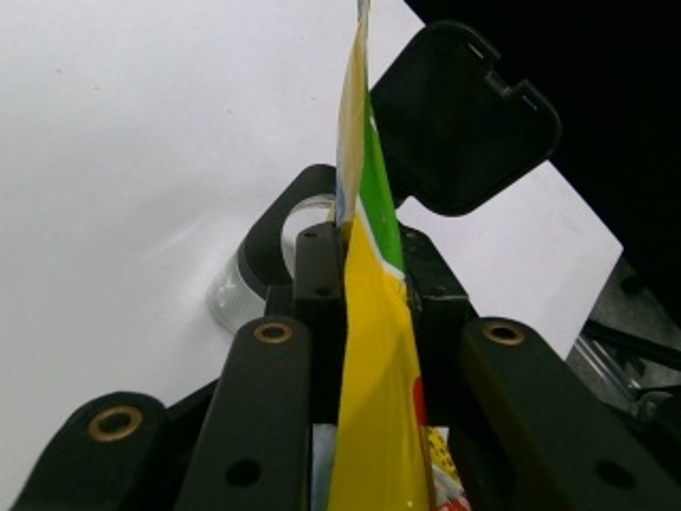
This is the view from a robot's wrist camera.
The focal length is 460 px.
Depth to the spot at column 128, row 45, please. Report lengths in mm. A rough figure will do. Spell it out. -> two hundred eighty-nine millimetres
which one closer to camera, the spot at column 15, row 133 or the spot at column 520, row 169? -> the spot at column 520, row 169
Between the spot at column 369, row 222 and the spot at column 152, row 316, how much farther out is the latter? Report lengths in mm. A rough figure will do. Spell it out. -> one hundred fifty-one millimetres
